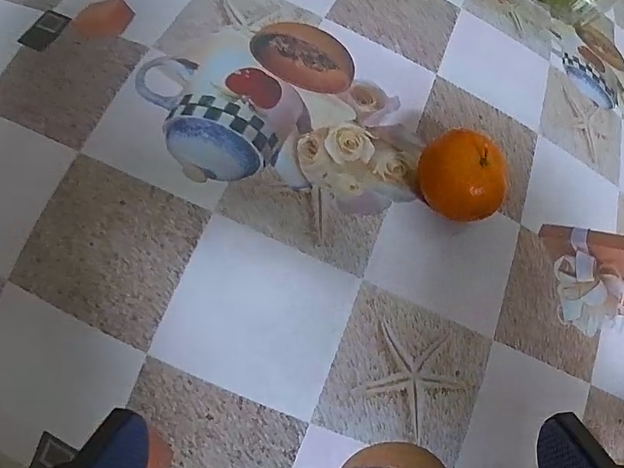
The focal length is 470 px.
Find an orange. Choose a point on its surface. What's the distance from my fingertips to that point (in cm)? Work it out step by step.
Where the fingertips would meet: pixel (338, 397), depth: about 13.1 cm
Orange: pixel (460, 170), depth: about 18.3 cm
Ahead = object depth - fingertip depth = 18.3 - 13.1 = 5.2 cm
Right of the fingertips: about 4.9 cm
Down from the fingertips: about -7.7 cm
Distance = sqrt(ahead^2 + right^2 + down^2) = sqrt(5.2^2 + 4.9^2 + (-7.7)^2) = 10.5 cm
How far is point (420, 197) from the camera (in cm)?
21.0
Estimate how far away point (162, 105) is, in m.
0.187
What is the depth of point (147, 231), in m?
0.174
